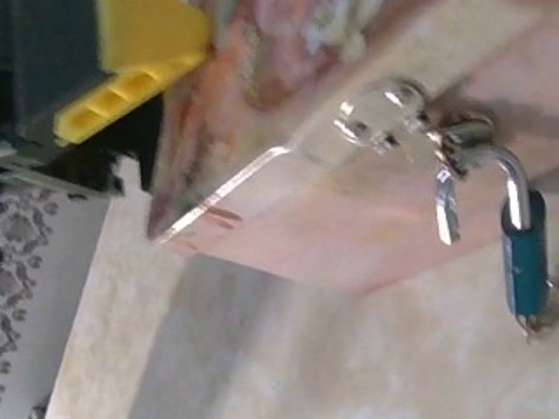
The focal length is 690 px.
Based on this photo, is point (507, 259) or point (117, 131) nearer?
point (507, 259)

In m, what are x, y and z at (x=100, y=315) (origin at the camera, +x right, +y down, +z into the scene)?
(-0.159, 0.095, 0.613)

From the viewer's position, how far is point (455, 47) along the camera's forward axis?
0.131 m

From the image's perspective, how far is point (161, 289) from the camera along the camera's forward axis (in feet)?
1.591

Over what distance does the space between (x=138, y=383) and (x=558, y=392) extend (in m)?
0.351

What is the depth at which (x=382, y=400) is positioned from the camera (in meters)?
0.237

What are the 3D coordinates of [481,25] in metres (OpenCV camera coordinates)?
(0.036, -0.033, 0.125)

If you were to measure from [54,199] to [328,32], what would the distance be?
0.644 meters

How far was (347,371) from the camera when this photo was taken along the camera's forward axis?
26.1cm

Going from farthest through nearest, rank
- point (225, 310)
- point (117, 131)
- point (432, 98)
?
1. point (225, 310)
2. point (117, 131)
3. point (432, 98)

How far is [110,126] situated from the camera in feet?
1.026

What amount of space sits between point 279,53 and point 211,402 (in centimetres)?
22.7

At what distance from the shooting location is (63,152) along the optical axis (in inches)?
11.02

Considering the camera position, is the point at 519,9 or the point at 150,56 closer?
the point at 519,9

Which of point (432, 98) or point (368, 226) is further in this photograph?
point (368, 226)

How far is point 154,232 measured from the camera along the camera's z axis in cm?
23.3

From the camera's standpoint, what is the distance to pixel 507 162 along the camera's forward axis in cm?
15.5

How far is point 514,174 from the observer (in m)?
0.157

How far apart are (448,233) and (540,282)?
0.087 ft

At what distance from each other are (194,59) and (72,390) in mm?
465

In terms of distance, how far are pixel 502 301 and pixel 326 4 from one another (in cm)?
10.1

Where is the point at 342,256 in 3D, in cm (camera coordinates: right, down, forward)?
(2.1, 1.6, 23.1)

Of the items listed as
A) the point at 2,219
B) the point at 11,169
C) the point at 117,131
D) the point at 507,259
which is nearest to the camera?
the point at 507,259
